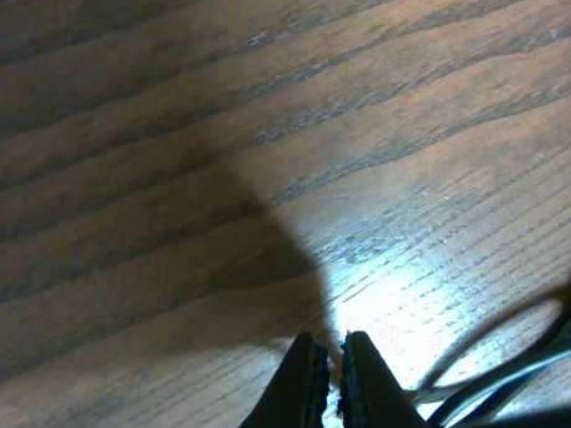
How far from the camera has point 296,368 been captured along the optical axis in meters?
0.074

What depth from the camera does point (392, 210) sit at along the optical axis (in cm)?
10.2

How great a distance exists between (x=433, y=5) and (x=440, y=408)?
11.0 centimetres

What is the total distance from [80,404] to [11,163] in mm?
59

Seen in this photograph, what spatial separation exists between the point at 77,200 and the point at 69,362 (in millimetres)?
39

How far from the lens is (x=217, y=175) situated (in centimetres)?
9.6

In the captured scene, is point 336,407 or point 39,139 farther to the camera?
point 336,407

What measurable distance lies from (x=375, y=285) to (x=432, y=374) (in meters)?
0.035

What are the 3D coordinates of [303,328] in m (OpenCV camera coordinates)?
(0.005, 0.030, 0.106)

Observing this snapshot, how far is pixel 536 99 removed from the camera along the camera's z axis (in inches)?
3.95

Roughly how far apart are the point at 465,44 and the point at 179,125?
7.1cm

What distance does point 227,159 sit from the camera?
0.312 ft

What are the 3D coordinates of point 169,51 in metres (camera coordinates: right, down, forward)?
(-0.024, -0.035, 0.089)

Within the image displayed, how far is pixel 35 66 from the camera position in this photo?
0.087 metres

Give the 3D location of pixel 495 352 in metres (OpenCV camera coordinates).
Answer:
(0.063, 0.042, 0.116)

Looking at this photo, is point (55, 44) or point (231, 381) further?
point (231, 381)

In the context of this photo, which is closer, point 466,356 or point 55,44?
point 55,44

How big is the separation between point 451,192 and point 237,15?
6.7 centimetres

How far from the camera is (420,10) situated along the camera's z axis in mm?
93

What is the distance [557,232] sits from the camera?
0.360 ft

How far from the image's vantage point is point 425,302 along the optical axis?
0.358 ft
